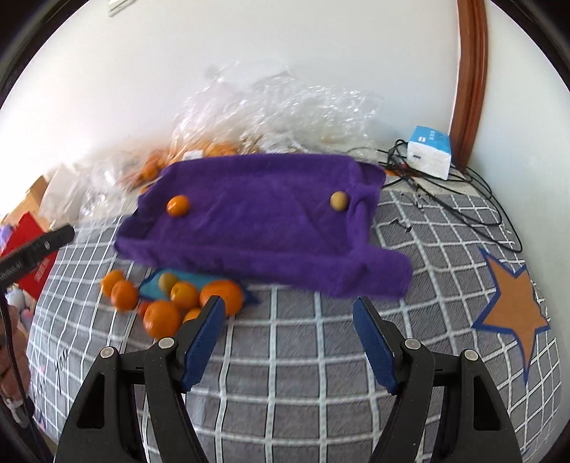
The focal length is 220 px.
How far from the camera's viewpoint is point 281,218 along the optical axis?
11.08 inches

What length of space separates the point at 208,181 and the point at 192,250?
0.610ft

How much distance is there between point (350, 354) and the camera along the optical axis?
0.558 feet

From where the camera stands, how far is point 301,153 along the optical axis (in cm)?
33.3

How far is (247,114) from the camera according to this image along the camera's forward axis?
38.6cm

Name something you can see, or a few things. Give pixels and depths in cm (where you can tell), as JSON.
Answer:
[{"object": "smaller yellow-brown round fruit", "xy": [338, 200], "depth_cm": 27.2}, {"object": "grey checked cloth", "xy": [285, 356], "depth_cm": 17.5}, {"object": "purple terry towel", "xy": [264, 221], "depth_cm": 28.1}, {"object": "small round orange fruit", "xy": [177, 206], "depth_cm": 29.0}, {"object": "white wall", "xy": [214, 53]}]

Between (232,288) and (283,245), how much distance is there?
0.269 ft

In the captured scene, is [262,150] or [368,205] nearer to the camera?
[368,205]

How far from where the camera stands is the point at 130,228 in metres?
0.27

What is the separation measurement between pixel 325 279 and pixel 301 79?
405 millimetres

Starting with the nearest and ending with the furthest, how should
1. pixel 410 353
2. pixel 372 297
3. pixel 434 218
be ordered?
1. pixel 410 353
2. pixel 372 297
3. pixel 434 218

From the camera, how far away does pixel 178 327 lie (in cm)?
18.1

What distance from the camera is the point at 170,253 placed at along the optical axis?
0.23m

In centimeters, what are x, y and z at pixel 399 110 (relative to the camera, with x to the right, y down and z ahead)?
(25.6, -30.8, 39.6)

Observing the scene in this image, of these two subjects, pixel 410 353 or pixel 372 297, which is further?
pixel 372 297

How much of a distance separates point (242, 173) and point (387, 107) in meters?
0.36

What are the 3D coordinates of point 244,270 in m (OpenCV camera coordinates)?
(-0.045, 0.028, 0.220)

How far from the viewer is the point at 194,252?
21.9 cm
